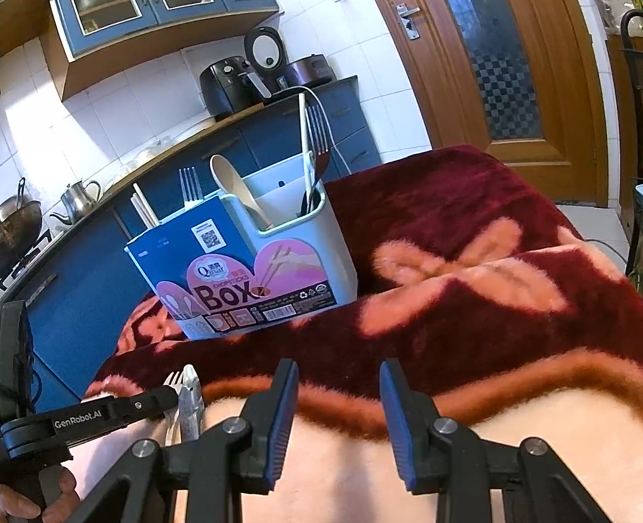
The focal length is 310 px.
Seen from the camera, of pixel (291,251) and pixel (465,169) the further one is pixel (465,169).
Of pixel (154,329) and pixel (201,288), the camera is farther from pixel (154,329).
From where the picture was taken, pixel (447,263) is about 0.25 m away.
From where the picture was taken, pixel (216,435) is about 0.07 m away.
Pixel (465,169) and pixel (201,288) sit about 0.33 m from each other.
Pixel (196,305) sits 0.26 m from the camera.
